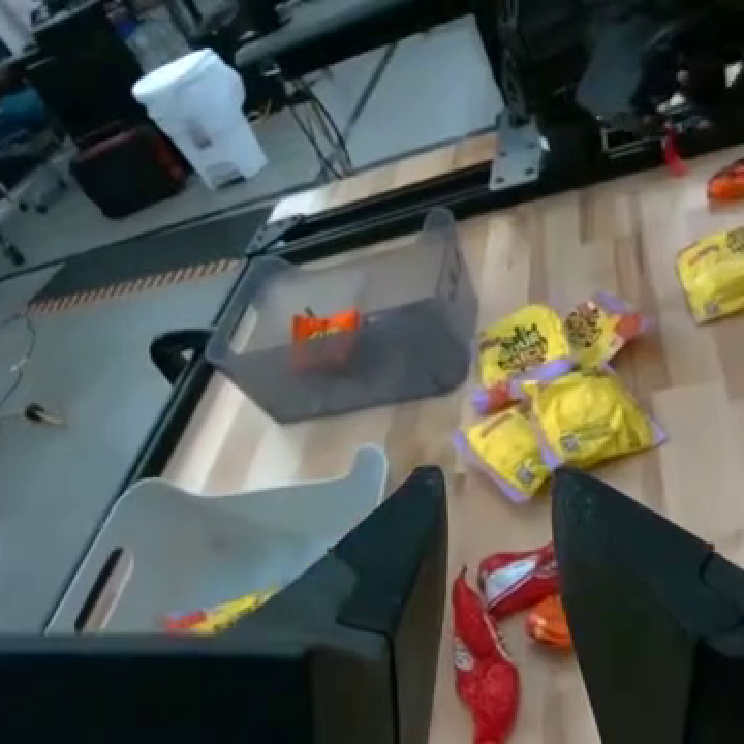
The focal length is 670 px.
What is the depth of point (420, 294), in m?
0.609
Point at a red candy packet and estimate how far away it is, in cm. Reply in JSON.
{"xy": [486, 670], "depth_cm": 32.4}
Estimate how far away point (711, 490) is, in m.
0.364
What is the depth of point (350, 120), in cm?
356.8
